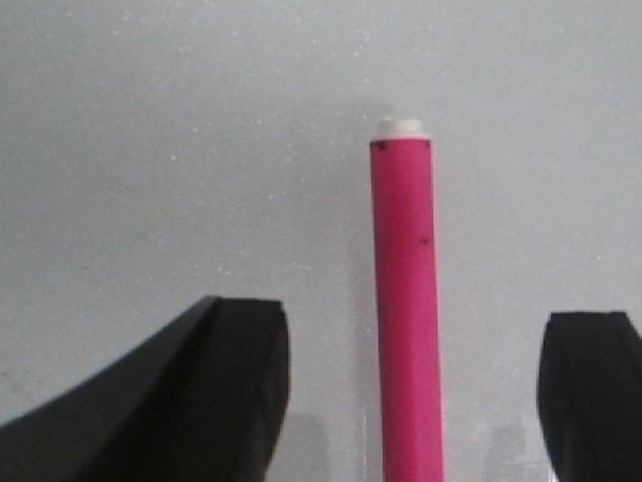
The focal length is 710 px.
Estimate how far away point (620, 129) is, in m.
0.195
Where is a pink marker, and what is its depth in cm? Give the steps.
Location: (402, 148)
Endpoints: (380, 347), (437, 345)
Size in pixels = √((437 − 380)² + (347 − 345)²) = 57 px
True size ≈ 1.4 cm
Depth = focal length × true size / size in pixels = 710 × 1.4 / 57 = 17.4 cm
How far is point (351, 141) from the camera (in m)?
0.186
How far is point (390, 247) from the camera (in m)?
0.172
